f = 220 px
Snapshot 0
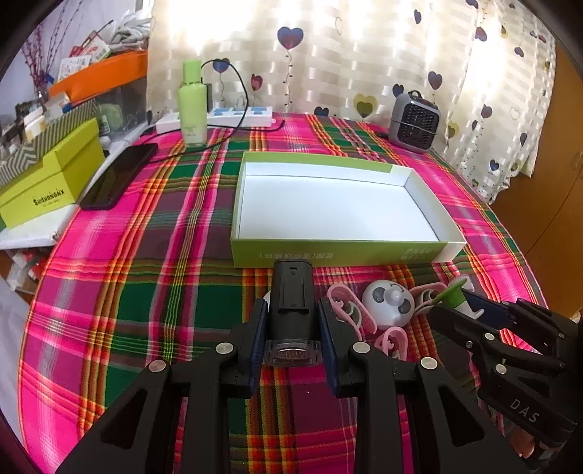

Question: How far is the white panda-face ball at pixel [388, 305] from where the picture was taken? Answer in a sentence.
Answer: The estimated depth of the white panda-face ball at pixel [388, 305] from the camera is 15.7 centimetres.

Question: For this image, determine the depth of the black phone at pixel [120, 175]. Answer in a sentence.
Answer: Along the camera's viewing axis, the black phone at pixel [120, 175] is 24.7 centimetres out.

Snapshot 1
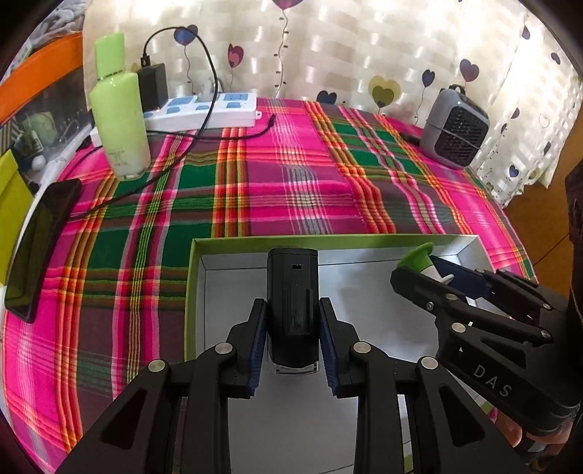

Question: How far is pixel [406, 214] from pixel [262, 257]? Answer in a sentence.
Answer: Measured point to point, pixel [406, 214] and pixel [262, 257] are 15.8 centimetres apart.

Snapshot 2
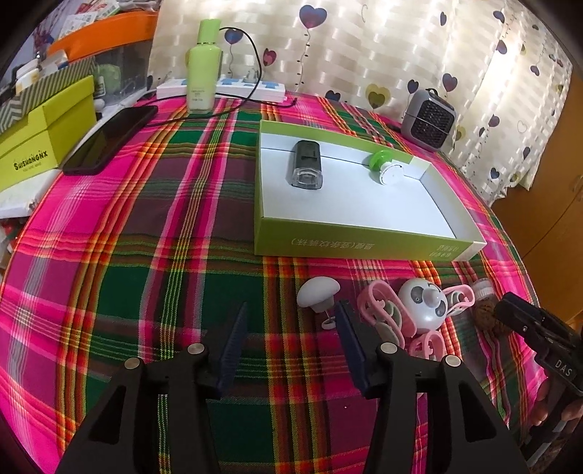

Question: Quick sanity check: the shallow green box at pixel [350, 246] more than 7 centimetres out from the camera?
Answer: Yes.

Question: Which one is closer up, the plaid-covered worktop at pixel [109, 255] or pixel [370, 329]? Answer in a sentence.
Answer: Of pixel [370, 329] and the plaid-covered worktop at pixel [109, 255], the one nearer the lens is pixel [370, 329].

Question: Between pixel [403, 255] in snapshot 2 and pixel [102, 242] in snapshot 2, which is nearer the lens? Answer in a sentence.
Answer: In the depth comparison of pixel [102, 242] in snapshot 2 and pixel [403, 255] in snapshot 2, the closer one is pixel [102, 242] in snapshot 2.

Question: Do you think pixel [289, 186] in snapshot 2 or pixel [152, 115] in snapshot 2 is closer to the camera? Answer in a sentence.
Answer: Out of pixel [289, 186] in snapshot 2 and pixel [152, 115] in snapshot 2, closest to the camera is pixel [289, 186] in snapshot 2.

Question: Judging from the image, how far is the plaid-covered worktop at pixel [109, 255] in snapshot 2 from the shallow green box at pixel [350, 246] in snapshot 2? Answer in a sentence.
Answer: The real-world distance between the plaid-covered worktop at pixel [109, 255] in snapshot 2 and the shallow green box at pixel [350, 246] in snapshot 2 is approximately 17.1 centimetres.

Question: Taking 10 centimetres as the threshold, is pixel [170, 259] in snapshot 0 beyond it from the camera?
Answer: Yes.

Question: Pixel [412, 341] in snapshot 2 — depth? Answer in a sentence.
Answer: In camera coordinates, pixel [412, 341] in snapshot 2 has a depth of 13.2 centimetres.

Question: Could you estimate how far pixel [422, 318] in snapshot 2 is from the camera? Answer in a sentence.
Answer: Relative to the camera, pixel [422, 318] in snapshot 2 sits at a depth of 13.1 centimetres.

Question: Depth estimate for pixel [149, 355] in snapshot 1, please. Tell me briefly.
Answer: The depth of pixel [149, 355] in snapshot 1 is 10.6 centimetres.

